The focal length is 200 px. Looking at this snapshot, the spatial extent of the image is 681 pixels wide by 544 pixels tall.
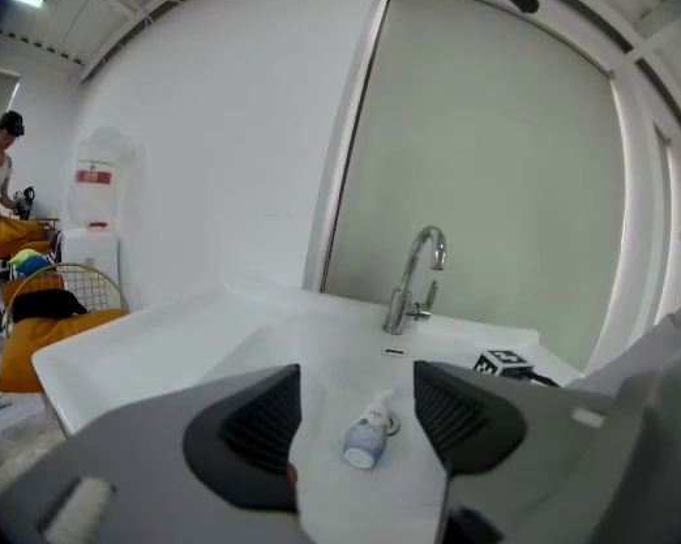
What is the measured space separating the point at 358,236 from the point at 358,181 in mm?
188

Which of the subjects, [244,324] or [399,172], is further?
[399,172]

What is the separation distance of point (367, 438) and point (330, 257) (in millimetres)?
536

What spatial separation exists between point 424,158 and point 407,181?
0.349 feet

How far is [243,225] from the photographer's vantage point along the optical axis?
537mm

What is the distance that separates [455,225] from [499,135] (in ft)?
1.34

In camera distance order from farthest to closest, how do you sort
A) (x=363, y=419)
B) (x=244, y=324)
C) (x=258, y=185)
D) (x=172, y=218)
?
(x=172, y=218) > (x=258, y=185) > (x=244, y=324) > (x=363, y=419)

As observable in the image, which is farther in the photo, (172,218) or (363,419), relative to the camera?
(172,218)

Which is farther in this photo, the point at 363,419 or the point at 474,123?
the point at 474,123

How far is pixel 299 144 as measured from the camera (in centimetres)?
47.7

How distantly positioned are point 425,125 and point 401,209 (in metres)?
0.33

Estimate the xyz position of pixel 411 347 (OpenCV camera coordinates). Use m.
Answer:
(0.160, 0.173, 0.412)

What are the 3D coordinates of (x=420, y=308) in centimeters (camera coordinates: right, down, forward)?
(19.0, 8.8, 44.0)

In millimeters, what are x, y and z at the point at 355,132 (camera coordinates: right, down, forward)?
(48, -495, 605)

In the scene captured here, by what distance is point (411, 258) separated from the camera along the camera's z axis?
16.37 inches

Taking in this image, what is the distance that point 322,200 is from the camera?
1.779 ft

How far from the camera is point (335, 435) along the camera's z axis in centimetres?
30.6

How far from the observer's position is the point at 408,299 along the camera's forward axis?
1.430ft

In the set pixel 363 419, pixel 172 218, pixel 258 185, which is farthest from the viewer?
pixel 172 218

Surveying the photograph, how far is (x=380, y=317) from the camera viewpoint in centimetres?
48.9

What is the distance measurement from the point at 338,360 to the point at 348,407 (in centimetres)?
10.4

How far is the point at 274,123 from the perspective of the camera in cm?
47.9

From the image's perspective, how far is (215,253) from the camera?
1.861 ft
